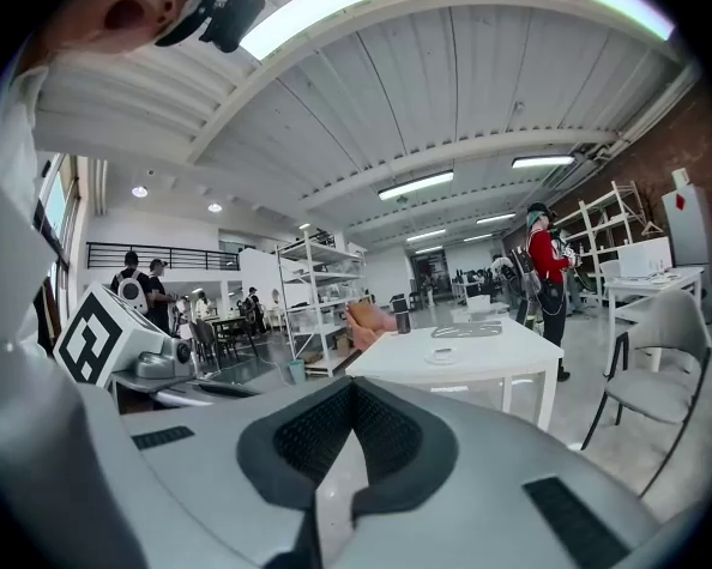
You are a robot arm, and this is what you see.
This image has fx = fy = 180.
Guess how far the spot at pixel x=476, y=395 is from the lens. 4 feet
Guess how far the spot at pixel x=392, y=123 is from the lens. 6 feet
Guess how far the spot at pixel x=242, y=135 is from the lens. 5 feet
Guess how far the spot at pixel x=474, y=188 is from the lens. 11 feet
Are the camera and the spot at pixel x=299, y=424 separated by more than 0.4 feet? nope
